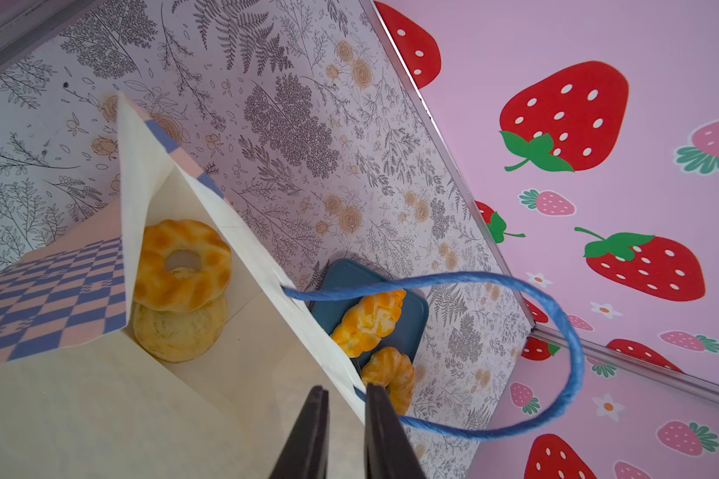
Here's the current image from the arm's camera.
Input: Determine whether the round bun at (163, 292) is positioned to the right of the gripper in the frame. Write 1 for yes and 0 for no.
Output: 0
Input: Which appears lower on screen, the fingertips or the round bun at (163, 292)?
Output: The fingertips.
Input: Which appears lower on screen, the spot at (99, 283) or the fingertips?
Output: The fingertips.
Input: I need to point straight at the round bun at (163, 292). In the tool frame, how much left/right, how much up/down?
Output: Left: 184 mm, then down: 91 mm.
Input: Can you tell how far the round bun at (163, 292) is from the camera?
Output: 286 mm.
